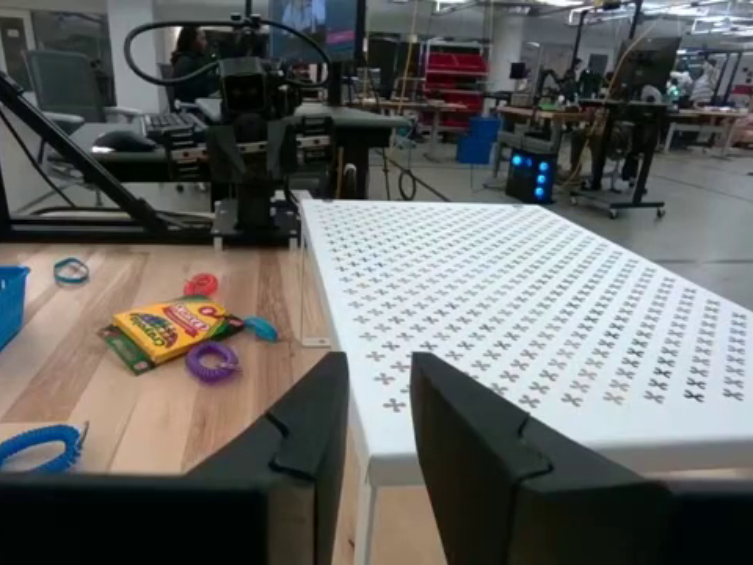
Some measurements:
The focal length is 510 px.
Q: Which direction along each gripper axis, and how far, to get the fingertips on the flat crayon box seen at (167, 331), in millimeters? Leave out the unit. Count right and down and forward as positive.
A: [-160, 145, 318]
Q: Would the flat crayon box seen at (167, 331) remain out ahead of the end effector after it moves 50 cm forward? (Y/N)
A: N
